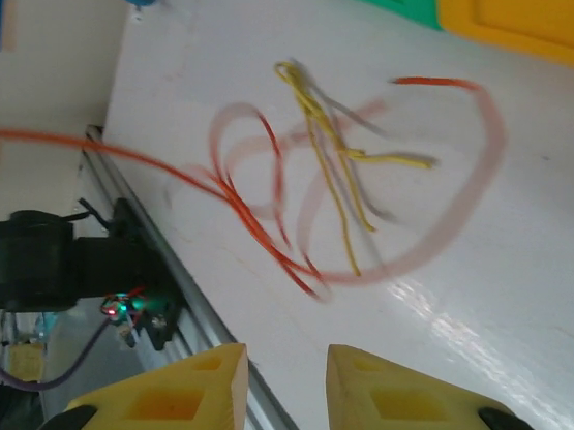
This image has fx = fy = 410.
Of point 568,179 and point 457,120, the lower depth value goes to point 568,179.
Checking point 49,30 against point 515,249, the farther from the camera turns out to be point 49,30.
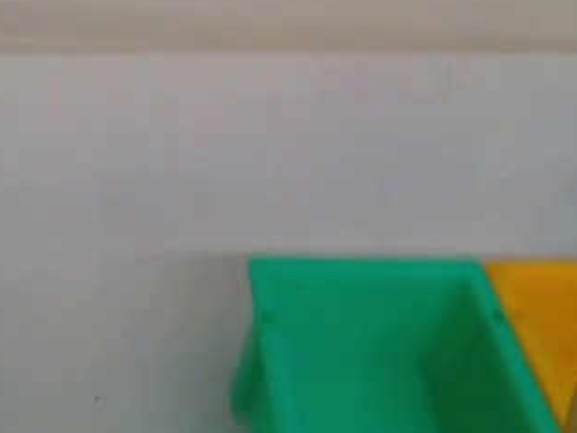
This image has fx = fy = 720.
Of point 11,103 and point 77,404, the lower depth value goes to point 77,404.
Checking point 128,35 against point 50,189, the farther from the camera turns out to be point 128,35.
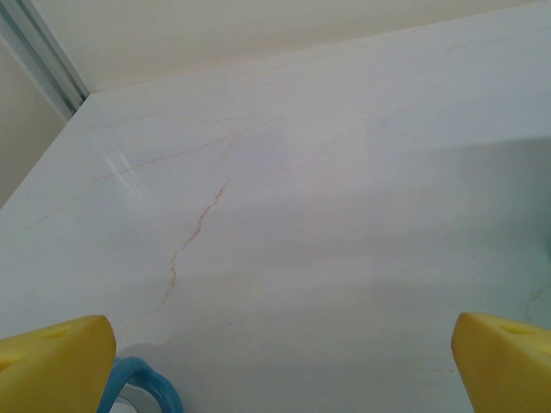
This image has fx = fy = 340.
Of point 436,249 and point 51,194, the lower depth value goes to point 436,249.
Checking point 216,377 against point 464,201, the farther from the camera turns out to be point 464,201.
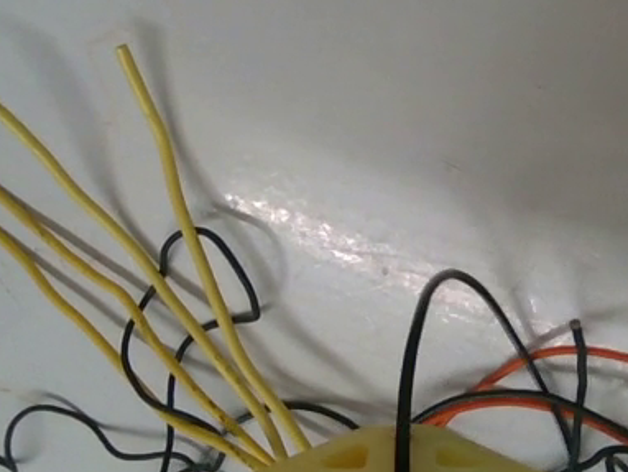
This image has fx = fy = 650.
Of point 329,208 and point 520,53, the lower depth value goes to point 520,53.
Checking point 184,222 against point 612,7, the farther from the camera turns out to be point 184,222.
